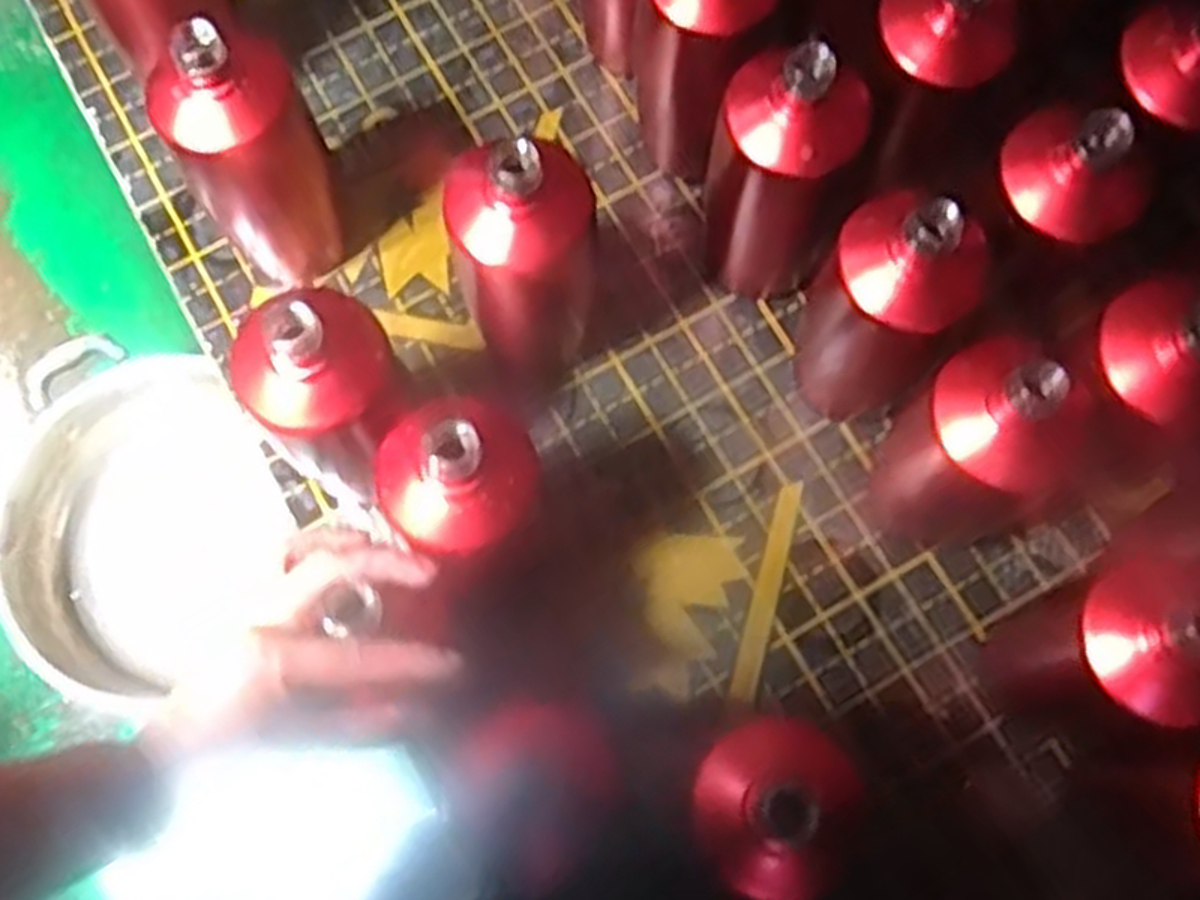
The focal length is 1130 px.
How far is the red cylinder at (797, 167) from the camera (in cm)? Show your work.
Edge pixels: (812, 38), (757, 298)
Actual size ≈ 15.8 cm
Size in the image = √((812 − 757)² + (298 − 38)²) = 266 px
Depth = focal length × actual size / size in the image = 1130 × 15.8 / 266 = 67.1 cm
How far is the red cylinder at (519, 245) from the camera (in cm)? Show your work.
Edge pixels: (498, 140), (554, 375)
Actual size ≈ 14.0 cm
Size in the image = √((554 − 498)² + (375 − 140)²) = 242 px
Depth = focal length × actual size / size in the image = 1130 × 14.0 / 242 = 65.4 cm
